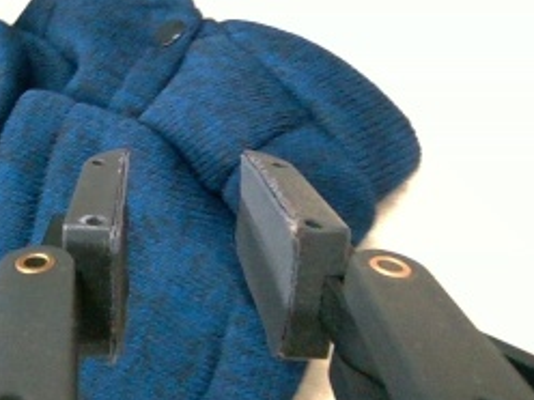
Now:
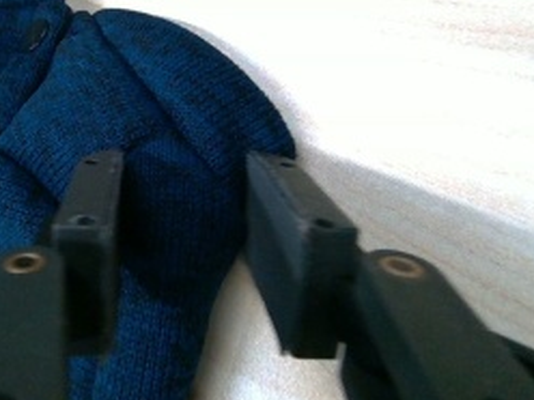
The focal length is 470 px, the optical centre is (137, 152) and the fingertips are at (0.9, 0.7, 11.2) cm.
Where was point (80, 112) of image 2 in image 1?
[230, 99]
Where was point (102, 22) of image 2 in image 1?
[231, 30]
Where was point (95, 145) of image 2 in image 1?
[247, 125]
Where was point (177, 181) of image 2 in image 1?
[325, 165]
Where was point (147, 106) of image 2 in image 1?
[291, 102]
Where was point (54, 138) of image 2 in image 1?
[206, 116]
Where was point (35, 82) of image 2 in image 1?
[171, 73]
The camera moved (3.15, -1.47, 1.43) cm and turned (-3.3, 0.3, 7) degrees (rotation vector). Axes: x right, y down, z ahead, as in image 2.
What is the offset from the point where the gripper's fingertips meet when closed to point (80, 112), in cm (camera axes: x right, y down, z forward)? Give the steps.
In image 1: (230, 99)
Lens distortion: small
Corrected for the turn = (230, 99) rotated by (3.3, -0.3, -7) degrees = (219, 61)
Shift in x = 219 − 80 = 139 px
Pixels from centre = 219 − 137 = 82 px
Depth = (focal length × move right − pixels from centre × move ahead) / shift = (470 × 3.15 − 82 × 1.43) / 139 = (1480.5 − 117.26) / 139 = 1363.24 / 139 = 9.8 cm
Right of the camera = (x − centre x) × depth / focal length = (80 − 137) × 9.8 / 470 = -1.2 cm
Down from the camera = (y − centre y) × depth / focal length = (112 − 152) × 9.8 / 470 = -0.8 cm
Offset = (right, down, depth) − fingertips = (-1.2, -0.8, 9.8) − (0.9, 0.7, 11.2) = (-2.1, -1.5, -1.4) cm
Between the fingers? no
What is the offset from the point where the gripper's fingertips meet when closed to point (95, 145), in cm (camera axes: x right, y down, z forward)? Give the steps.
In image 1: (247, 125)
Lens distortion: small
Corrected for the turn = (247, 125) rotated by (3.3, -0.3, -7) degrees = (239, 85)
Shift in x = 239 − 95 = 144 px
Pixels from centre = 239 − 137 = 102 px
Depth = (focal length × move right − pixels from centre × move ahead) / shift = (470 × 3.15 − 102 × 1.43) / 144 = (1480.5 − 145.86) / 144 = 1334.64 / 144 = 9.3 cm
Right of the camera = (x − centre x) × depth / focal length = (95 − 137) × 9.3 / 470 = -0.8 cm
Down from the camera = (y − centre y) × depth / focal length = (145 − 152) × 9.3 / 470 = -0.1 cm
Offset = (right, down, depth) − fingertips = (-0.8, -0.1, 9.3) − (0.9, 0.7, 11.2) = (-1.7, -0.8, -1.9) cm
Between the fingers? maybe
